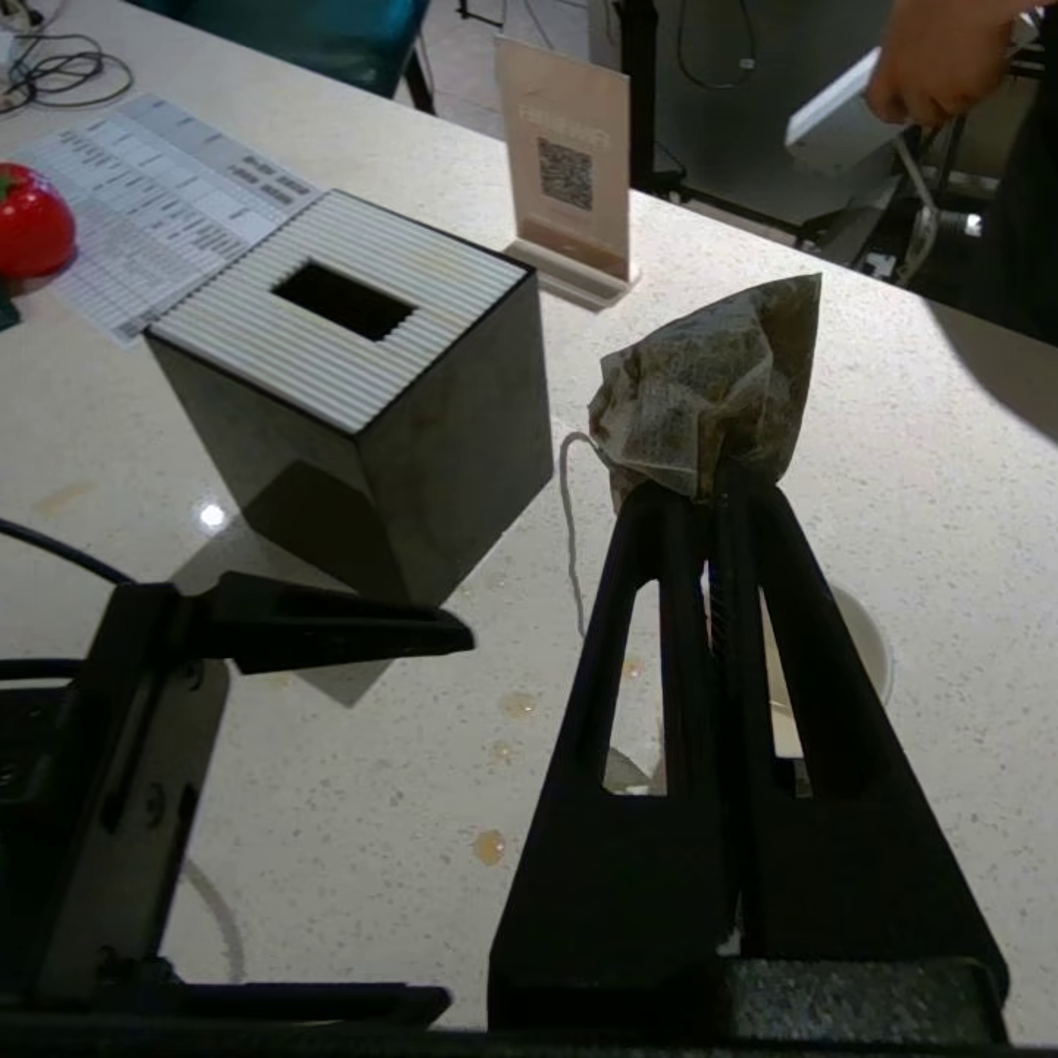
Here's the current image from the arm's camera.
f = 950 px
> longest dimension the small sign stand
164 millimetres
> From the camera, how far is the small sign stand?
570 millimetres
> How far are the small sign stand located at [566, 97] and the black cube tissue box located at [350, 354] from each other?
254 millimetres
